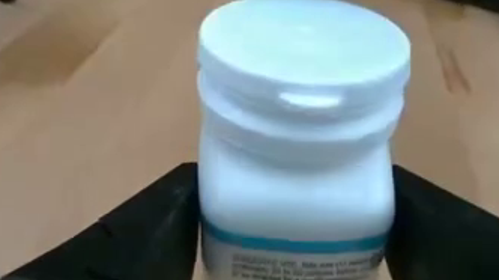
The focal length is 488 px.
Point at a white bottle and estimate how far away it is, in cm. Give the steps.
Position in the image: (298, 160)
Edge pixels: (198, 182), (393, 182)
Apparent size = 393 - 198 = 195 px
Actual size ≈ 3.4 cm
Distance = focal length · actual size / apparent size = 488 · 3.4 / 195 = 8.5 cm
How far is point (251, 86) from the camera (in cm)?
7.6
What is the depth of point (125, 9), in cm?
35.6
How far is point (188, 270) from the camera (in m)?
0.092
